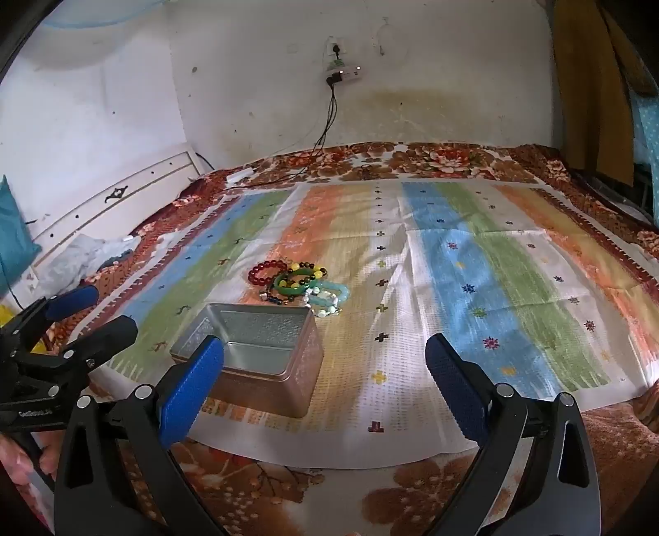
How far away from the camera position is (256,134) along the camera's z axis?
46.07 inches

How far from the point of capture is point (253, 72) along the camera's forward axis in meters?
0.961

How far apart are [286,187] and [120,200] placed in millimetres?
787

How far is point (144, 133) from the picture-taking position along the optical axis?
0.923 meters

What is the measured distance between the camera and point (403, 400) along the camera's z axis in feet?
0.690

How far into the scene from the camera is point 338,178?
952 millimetres

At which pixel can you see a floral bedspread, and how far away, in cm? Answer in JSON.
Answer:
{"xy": [445, 159], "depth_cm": 91.0}

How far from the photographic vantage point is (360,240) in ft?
1.683

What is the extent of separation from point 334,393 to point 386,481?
10.9 cm

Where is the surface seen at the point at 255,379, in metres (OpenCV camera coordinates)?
(-0.062, 0.091, 0.193)

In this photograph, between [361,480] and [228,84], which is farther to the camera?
[228,84]

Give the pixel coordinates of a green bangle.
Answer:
(293,285)

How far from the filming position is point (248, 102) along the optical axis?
1.066m

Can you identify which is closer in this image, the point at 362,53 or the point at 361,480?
the point at 361,480

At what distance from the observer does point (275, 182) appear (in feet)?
3.340

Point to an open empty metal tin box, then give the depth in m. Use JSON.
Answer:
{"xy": [255, 355], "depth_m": 0.298}

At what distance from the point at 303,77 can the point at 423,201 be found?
882 millimetres

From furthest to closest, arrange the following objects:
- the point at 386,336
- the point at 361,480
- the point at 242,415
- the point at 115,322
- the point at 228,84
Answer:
1. the point at 228,84
2. the point at 386,336
3. the point at 242,415
4. the point at 361,480
5. the point at 115,322

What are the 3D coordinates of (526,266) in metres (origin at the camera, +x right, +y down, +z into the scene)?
(0.360, -0.008, 0.356)

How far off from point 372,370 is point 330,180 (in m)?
0.820
